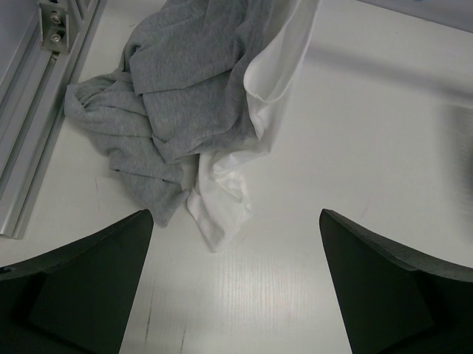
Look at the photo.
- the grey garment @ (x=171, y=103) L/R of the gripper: left
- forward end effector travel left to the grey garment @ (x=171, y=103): 20.2 centimetres
